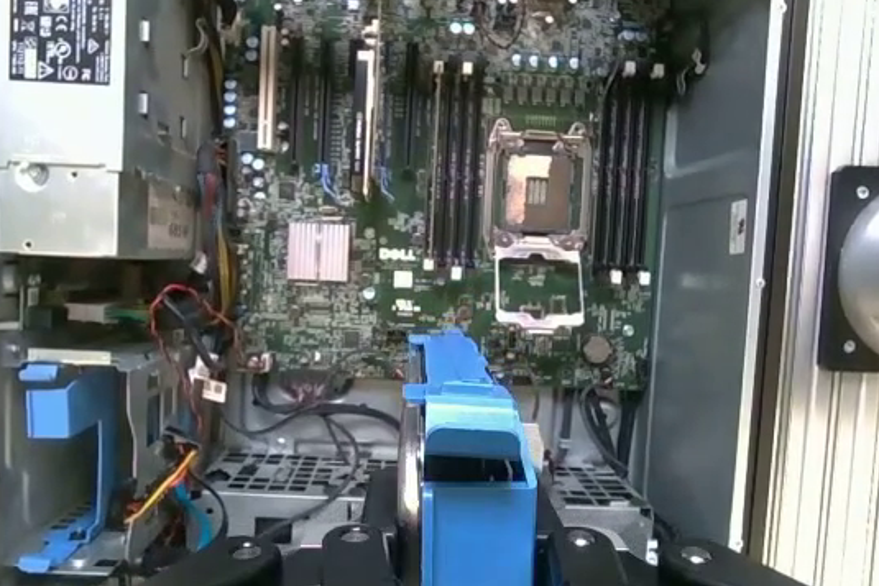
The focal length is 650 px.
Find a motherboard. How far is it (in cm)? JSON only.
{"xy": [447, 164], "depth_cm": 46.9}
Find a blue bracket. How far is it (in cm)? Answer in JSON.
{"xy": [68, 406], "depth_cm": 34.7}
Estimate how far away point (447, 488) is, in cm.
12.1
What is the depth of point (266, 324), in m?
0.480
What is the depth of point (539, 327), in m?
0.446
